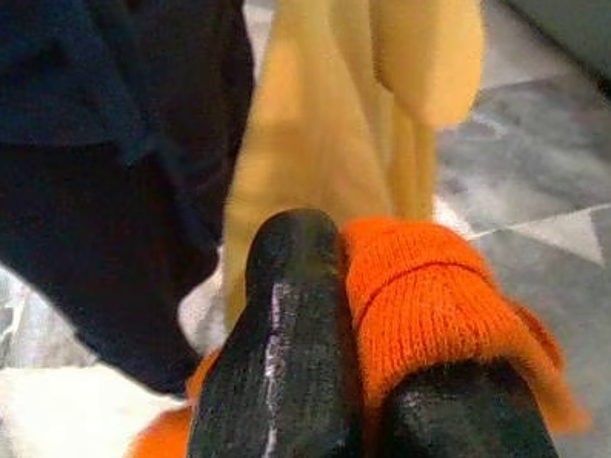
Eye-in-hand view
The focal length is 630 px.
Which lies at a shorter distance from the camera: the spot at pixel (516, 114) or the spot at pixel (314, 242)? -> the spot at pixel (314, 242)
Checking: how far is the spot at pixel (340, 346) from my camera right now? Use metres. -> 0.064 meters
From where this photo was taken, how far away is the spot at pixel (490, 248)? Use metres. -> 0.942 meters
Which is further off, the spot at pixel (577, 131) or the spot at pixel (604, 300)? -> the spot at pixel (577, 131)
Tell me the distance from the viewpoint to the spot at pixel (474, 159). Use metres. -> 1.041 meters
